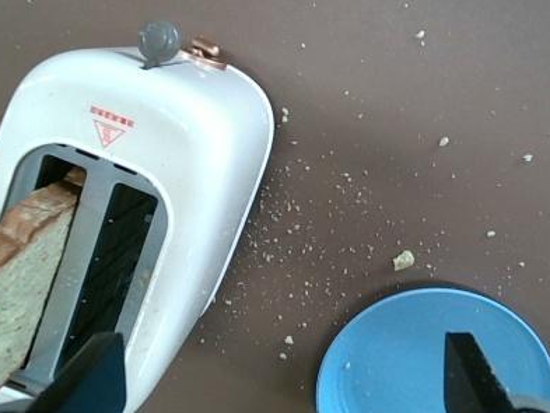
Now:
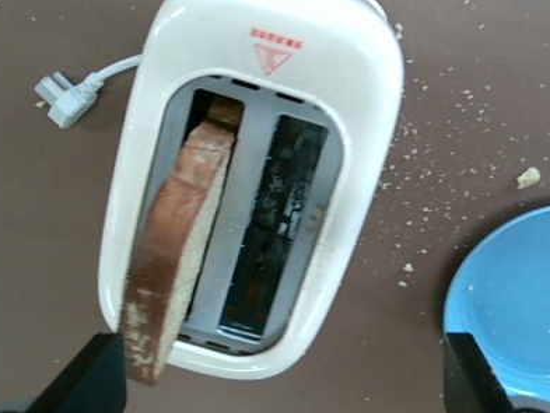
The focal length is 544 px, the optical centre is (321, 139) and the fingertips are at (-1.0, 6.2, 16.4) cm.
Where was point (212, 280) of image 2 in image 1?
[50, 331]
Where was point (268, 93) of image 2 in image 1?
[106, 163]
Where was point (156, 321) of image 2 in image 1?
out of view
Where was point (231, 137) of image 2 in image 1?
[72, 200]
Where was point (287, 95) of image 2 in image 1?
[122, 166]
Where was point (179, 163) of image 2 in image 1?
[6, 218]
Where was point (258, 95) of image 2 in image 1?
[98, 164]
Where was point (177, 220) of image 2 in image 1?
out of view
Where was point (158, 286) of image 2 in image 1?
out of view
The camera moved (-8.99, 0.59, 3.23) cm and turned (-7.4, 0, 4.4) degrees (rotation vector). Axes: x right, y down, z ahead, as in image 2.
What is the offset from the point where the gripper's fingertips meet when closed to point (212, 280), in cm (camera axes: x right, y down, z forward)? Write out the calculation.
In image 1: (50, 331)
Lens distortion: small
Corrected for the turn = (50, 331) rotated by (7.4, 0, -4.4) degrees = (73, 274)
Disparity in x = 73 − 212 = -139 px
Pixels from centre = 73 − 321 = -248 px
Depth = (focal length × move right − pixels from centre × move ahead) ÷ disparity = (544 × (-8.99) − (-248) × 3.23) ÷ (-139) = (-4890.56 − (-801.04)) ÷ (-139) = -4089.52 ÷ (-139) = 29.4 cm
Right of the camera = (x − centre x) × depth ÷ focal length = (212 − 321) × 29.4 ÷ 544 = -5.9 cm
Down from the camera = (y − centre y) × depth ÷ focal length = (280 − 139) × 29.4 ÷ 544 = 7.6 cm
From the fingertips = (right, down, depth) − fingertips = (-5.9, 7.6, 29.4) − (-1.0, 6.2, 16.4) = (-4.9, 1.4, 13.0) cm
If I closed now, would that point be between the fingertips? no
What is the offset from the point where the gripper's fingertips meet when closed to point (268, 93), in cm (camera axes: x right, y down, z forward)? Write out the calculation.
In image 1: (106, 163)
Lens distortion: small
Corrected for the turn = (106, 163) rotated by (7.4, 0, -4.4) degrees = (106, 109)
Disparity in x = 106 − 268 = -162 px
Pixels from centre = 106 − 321 = -215 px
Depth = (focal length × move right − pixels from centre × move ahead) ÷ disparity = (544 × (-8.99) − (-215) × 3.23) ÷ (-162) = (-4890.56 − (-694.45)) ÷ (-162) = -4196.11 ÷ (-162) = 25.9 cm
Right of the camera = (x − centre x) × depth ÷ focal length = (268 − 321) × 25.9 ÷ 544 = -2.5 cm
Down from the camera = (y − centre y) × depth ÷ focal length = (93 − 139) × 25.9 ÷ 544 = -2.2 cm
From the fingertips = (right, down, depth) − fingertips = (-2.5, -2.2, 25.9) − (-1.0, 6.2, 16.4) = (-1.5, -8.4, 9.5) cm
If I closed now, would that point be between the fingertips? no
